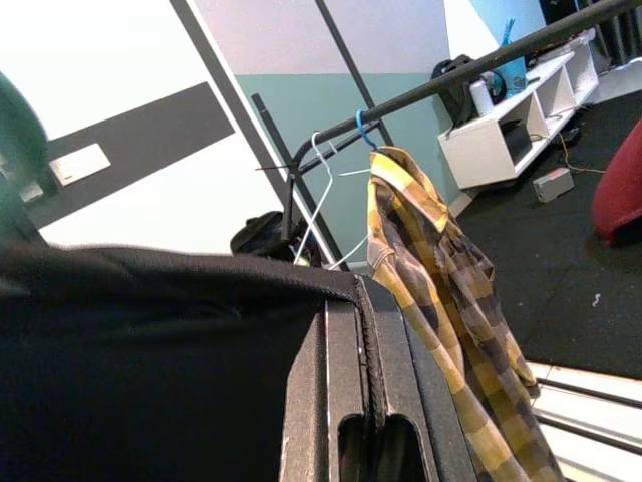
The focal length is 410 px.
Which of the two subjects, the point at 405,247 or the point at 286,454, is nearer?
the point at 286,454

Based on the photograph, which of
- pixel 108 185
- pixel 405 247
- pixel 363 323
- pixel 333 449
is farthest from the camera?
pixel 108 185

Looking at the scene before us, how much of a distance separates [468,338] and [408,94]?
0.398m

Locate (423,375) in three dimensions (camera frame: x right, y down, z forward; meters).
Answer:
(0.019, 0.026, 0.075)

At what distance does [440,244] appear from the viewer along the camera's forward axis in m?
0.638

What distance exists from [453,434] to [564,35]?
490mm

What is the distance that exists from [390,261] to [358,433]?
0.504 meters

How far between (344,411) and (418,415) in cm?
1.2

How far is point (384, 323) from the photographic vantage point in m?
0.084

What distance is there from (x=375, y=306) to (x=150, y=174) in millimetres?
1391

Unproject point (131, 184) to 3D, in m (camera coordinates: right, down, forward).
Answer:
(-0.609, -0.169, 1.300)

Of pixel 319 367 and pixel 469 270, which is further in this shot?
pixel 469 270

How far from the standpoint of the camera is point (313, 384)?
7.1cm

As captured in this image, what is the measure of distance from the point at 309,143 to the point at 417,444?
708mm

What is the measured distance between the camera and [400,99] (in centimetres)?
54.7

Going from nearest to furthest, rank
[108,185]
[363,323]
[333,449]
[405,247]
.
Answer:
[333,449]
[363,323]
[405,247]
[108,185]

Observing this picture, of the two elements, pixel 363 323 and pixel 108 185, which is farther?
pixel 108 185

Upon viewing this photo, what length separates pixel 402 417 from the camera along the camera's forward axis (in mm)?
67

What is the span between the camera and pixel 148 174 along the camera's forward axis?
4.378 feet

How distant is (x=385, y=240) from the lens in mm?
575

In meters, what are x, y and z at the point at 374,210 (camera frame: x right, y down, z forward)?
(0.076, -0.039, 0.592)

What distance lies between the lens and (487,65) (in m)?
0.478

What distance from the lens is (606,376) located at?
1080mm
